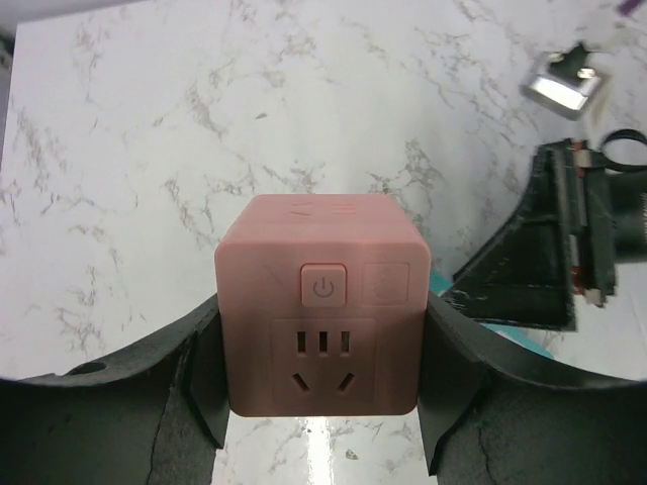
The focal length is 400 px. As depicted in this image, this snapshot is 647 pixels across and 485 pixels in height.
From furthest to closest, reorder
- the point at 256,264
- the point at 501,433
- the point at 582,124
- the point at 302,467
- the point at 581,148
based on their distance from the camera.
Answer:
the point at 582,124, the point at 302,467, the point at 581,148, the point at 256,264, the point at 501,433

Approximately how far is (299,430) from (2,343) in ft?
0.978

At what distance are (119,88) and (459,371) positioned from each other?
0.465 meters

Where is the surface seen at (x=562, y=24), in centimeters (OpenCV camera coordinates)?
(22.5, -21.1, 37.8)

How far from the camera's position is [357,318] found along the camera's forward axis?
109 millimetres

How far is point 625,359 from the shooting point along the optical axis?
0.305 meters

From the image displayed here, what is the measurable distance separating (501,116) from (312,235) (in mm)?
325

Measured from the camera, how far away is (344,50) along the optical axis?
40.1cm

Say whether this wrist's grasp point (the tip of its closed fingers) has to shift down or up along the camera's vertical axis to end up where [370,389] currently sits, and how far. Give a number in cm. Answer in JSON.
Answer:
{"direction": "down", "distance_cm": 2.5}

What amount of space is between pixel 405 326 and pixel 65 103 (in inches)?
18.83

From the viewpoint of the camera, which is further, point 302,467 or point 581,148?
point 302,467

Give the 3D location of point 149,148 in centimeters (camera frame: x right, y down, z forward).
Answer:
(-18.4, -9.8, 40.3)

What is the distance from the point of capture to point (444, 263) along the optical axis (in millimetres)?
340

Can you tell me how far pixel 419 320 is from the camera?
0.365 ft

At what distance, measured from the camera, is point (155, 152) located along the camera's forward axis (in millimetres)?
401

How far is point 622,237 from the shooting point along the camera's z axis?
0.723 ft

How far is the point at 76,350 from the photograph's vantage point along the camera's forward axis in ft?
1.194

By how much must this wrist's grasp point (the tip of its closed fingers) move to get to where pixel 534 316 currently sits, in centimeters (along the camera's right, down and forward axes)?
(11.8, 2.3, 7.4)

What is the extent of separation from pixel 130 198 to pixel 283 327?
34.6 centimetres

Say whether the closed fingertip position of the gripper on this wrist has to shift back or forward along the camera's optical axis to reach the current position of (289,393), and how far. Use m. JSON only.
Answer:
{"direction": "back", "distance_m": 0.032}

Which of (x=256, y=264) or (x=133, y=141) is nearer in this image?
(x=256, y=264)

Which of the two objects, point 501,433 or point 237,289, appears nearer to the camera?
point 501,433

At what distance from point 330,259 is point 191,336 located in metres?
0.039

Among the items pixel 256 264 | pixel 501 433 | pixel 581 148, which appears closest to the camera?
pixel 501 433

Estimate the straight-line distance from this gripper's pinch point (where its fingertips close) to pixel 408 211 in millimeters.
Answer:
222

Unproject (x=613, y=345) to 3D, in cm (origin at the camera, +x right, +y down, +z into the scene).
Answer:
(22.3, 8.0, 30.8)

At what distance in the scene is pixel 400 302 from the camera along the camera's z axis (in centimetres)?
10.9
